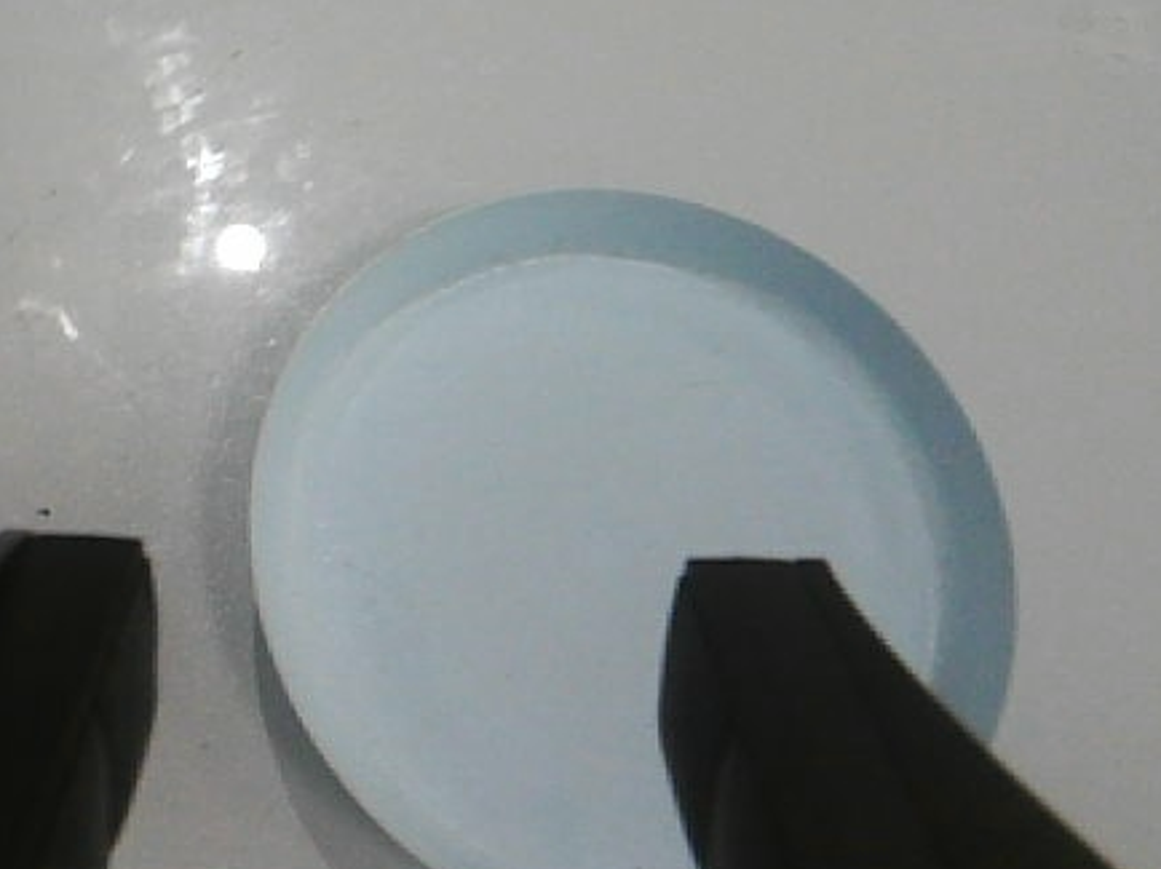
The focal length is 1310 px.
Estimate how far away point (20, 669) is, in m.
0.091
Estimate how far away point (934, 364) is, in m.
0.364
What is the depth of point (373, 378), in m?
0.346
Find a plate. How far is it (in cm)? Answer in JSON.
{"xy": [571, 394], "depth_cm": 35.0}
